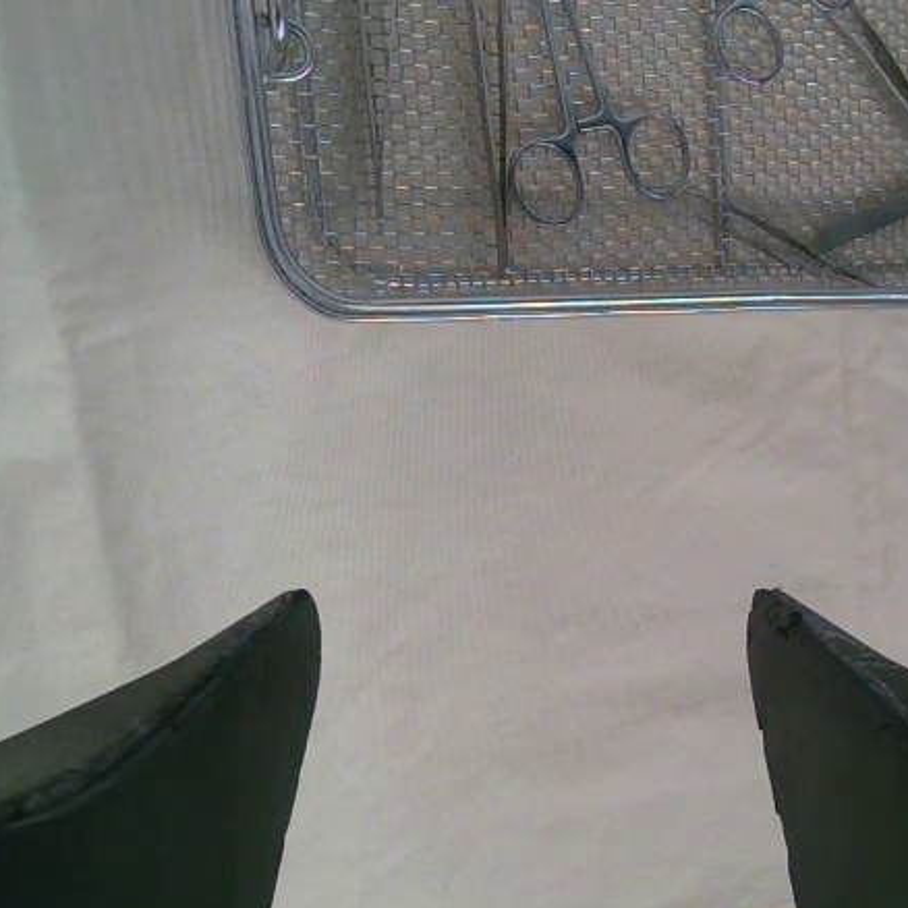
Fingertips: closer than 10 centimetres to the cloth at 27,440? no
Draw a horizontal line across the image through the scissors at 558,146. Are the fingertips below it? yes
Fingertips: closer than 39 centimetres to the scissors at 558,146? yes
